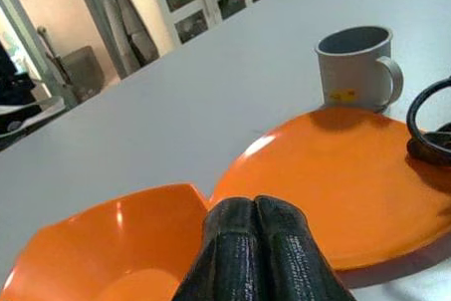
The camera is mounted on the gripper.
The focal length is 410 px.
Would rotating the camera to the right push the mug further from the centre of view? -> No
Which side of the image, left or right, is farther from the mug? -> Left
